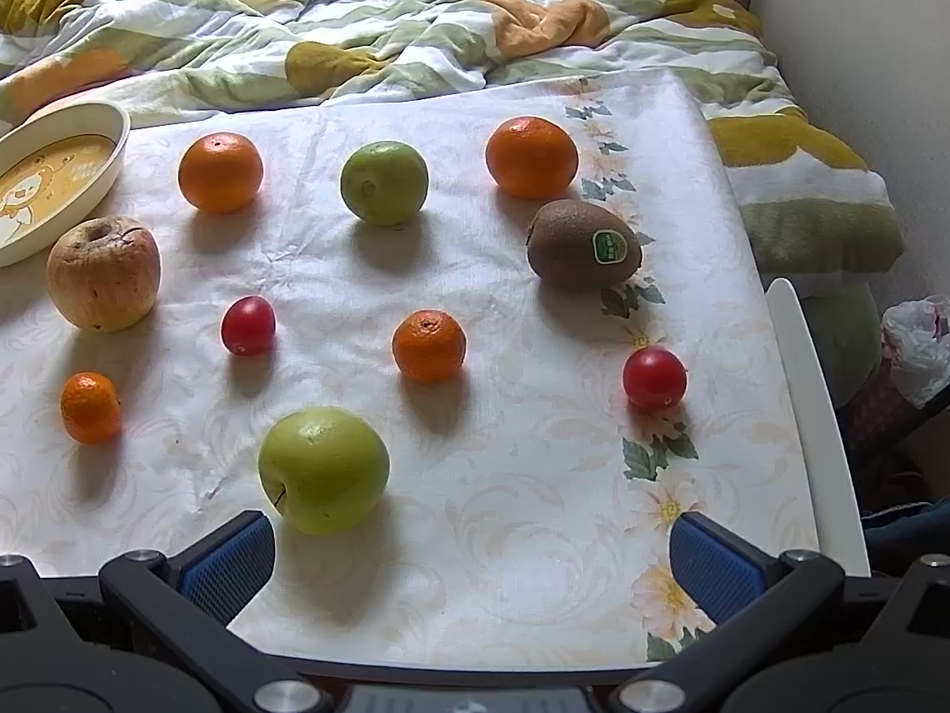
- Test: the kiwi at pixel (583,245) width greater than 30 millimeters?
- yep
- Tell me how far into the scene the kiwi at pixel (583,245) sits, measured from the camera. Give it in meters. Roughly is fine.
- 0.31 meters
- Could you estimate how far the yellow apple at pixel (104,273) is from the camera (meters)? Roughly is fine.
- 0.29 meters
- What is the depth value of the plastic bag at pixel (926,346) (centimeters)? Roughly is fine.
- 62 centimeters
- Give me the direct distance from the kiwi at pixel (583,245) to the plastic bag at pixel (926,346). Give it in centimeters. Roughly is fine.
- 61 centimeters
